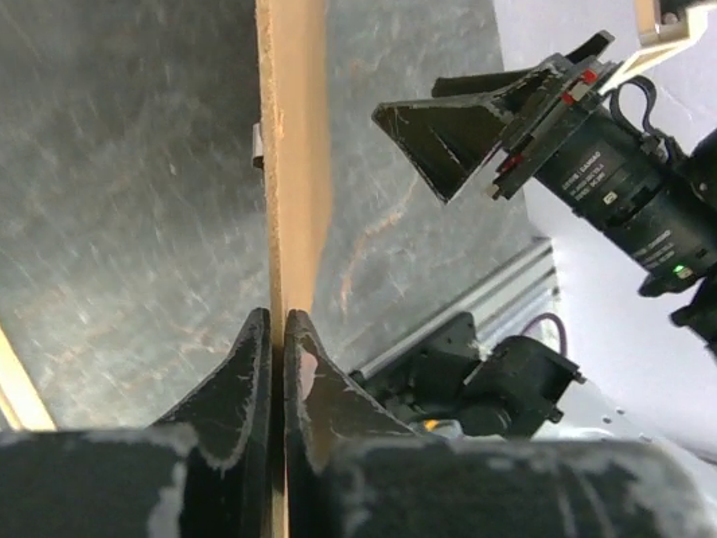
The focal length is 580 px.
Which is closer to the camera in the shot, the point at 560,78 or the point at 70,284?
the point at 560,78

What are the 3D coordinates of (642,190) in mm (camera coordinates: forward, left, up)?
(346, -158, 45)

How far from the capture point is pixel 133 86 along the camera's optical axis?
1.231 feet

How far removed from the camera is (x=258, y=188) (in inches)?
18.00

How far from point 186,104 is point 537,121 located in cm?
23.8

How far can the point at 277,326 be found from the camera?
121 millimetres

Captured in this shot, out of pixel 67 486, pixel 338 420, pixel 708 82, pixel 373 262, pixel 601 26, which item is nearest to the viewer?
pixel 67 486

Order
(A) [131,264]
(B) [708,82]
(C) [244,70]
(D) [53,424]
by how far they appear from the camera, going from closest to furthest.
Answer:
(D) [53,424] → (A) [131,264] → (C) [244,70] → (B) [708,82]

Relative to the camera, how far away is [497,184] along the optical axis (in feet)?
1.231

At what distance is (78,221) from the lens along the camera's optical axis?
35.5 centimetres

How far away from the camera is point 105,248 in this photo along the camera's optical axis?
1.210 ft

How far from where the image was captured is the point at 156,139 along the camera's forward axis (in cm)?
39.1

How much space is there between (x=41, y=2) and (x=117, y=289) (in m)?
0.187

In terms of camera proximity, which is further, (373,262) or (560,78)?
(373,262)

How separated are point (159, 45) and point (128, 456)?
41.3cm

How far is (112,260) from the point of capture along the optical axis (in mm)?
372

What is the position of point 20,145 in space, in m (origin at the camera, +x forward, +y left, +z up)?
(0.326, 0.204, 0.074)

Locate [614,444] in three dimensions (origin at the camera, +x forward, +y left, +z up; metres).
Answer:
(0.036, -0.015, -0.010)

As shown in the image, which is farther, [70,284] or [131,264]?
[131,264]

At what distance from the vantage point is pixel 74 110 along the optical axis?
34.8 centimetres

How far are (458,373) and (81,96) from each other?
1.316ft

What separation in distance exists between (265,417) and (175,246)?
13.76 inches

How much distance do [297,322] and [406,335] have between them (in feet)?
1.590
